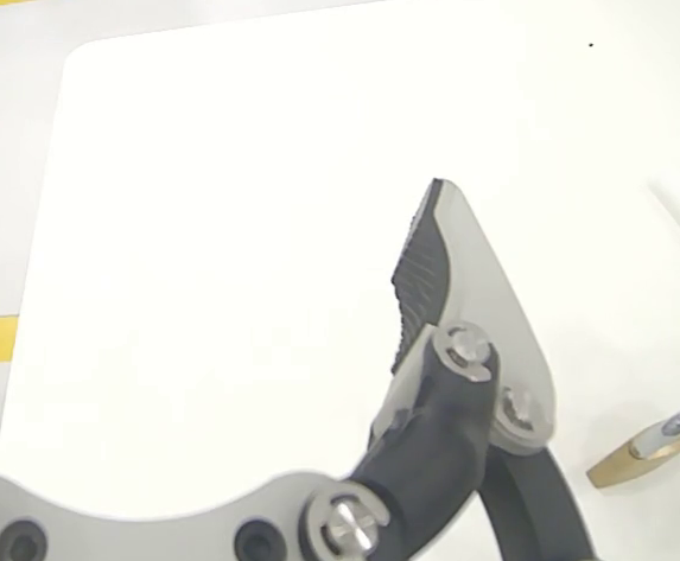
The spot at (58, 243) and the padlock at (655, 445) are 313 mm apart.
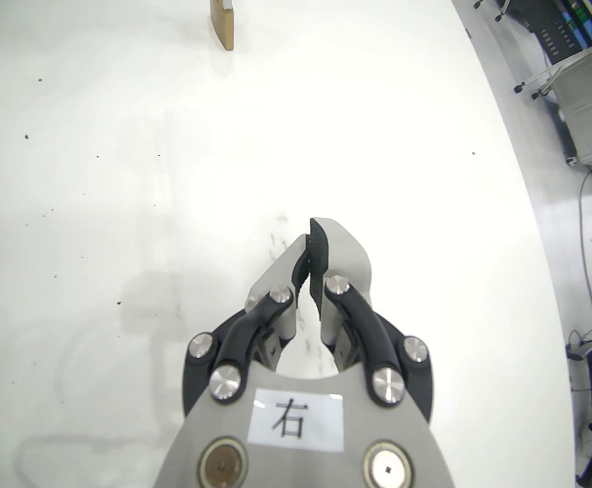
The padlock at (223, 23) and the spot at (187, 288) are 217 mm apart.
